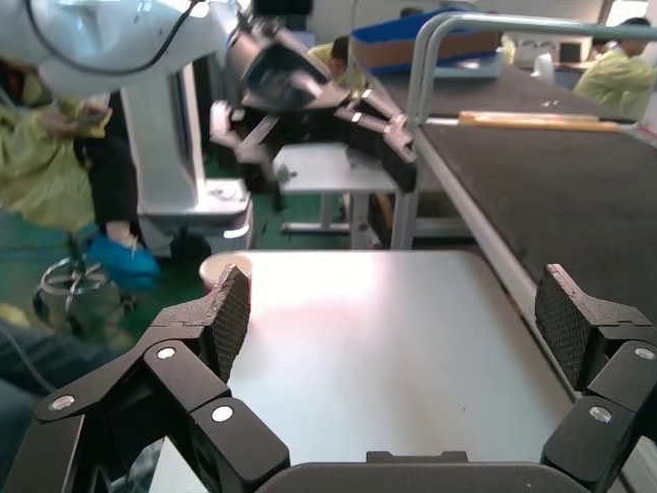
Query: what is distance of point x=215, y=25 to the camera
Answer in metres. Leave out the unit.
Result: 0.541
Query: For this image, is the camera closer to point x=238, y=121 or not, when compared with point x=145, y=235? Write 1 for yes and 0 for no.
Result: 1
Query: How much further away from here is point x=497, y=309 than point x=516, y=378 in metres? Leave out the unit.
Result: 0.131
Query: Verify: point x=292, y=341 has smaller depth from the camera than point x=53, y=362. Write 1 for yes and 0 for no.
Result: 1
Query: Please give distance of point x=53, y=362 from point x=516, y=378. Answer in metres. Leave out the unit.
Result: 1.291
